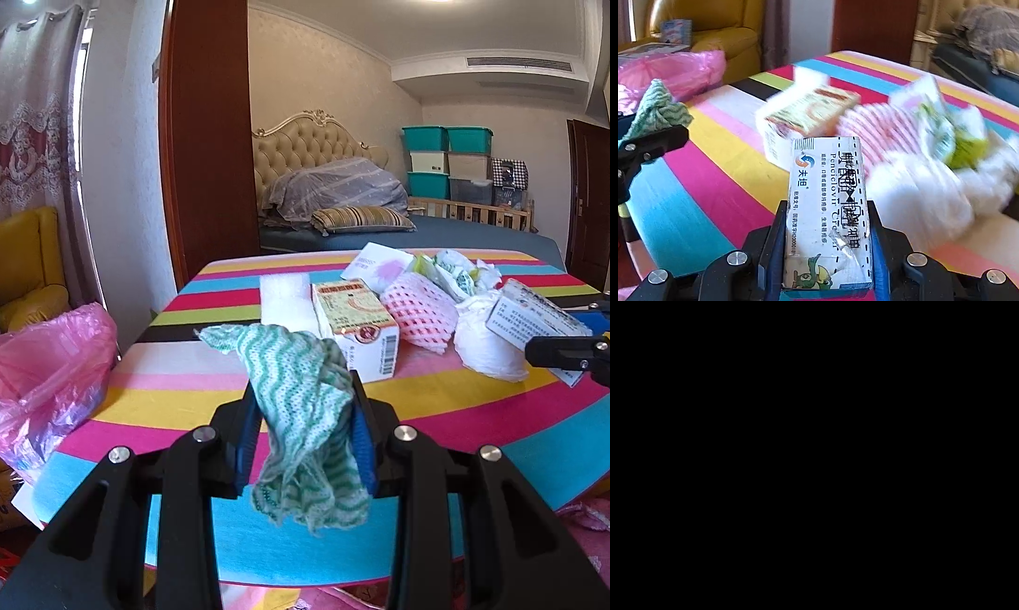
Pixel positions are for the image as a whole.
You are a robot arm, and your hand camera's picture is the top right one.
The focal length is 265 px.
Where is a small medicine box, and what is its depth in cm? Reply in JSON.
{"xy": [828, 205], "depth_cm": 10.4}
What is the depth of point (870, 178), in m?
0.185
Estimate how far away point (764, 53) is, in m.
1.763
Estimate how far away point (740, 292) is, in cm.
6.5
